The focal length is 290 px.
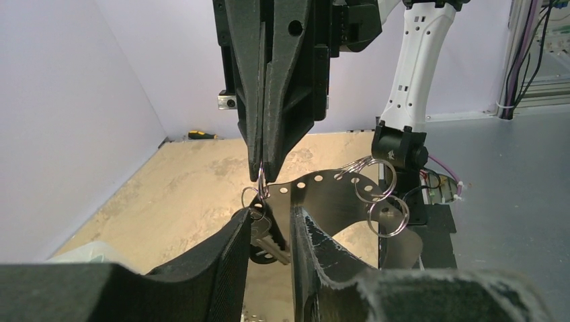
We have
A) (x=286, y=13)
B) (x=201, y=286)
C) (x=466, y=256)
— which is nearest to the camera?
(x=201, y=286)

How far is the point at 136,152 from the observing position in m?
0.922

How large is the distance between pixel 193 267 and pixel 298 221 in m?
0.059

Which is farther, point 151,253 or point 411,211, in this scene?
point 151,253

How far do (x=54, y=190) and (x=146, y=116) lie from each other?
1.221ft

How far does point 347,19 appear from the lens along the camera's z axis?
0.873ft

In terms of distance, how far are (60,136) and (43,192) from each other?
0.457ft

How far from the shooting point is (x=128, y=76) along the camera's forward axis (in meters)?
0.896

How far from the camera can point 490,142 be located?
0.642 meters

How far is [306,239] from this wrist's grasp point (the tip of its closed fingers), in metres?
0.047

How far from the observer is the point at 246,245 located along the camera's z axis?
119 mm

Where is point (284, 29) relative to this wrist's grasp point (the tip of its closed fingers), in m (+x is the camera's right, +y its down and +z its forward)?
(0.005, -0.094, 0.002)

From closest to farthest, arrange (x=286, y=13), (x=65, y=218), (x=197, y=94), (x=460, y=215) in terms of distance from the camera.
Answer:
(x=286, y=13)
(x=460, y=215)
(x=65, y=218)
(x=197, y=94)

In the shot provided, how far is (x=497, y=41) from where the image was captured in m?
0.636

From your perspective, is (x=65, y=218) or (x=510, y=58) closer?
(x=510, y=58)

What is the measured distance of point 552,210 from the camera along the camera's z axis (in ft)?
1.543

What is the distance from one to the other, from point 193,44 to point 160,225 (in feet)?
1.664

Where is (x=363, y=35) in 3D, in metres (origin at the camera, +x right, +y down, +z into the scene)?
(0.072, -0.124, 0.279)

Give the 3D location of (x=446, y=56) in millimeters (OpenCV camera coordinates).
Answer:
(372, -253, 677)

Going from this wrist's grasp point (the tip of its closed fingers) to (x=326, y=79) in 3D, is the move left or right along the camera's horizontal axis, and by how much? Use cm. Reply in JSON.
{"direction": "right", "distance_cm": 3.3}

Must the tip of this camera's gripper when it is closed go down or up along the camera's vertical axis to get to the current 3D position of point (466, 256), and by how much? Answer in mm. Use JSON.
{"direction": "down", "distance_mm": 119}

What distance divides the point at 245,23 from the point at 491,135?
2.305 feet

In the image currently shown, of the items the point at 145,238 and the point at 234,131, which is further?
the point at 234,131

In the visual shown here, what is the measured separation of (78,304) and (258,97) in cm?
12.4

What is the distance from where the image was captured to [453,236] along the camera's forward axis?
1.548 ft

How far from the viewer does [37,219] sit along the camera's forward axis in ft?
2.134

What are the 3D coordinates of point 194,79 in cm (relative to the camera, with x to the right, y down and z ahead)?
(-29.3, -26.0, 88.8)
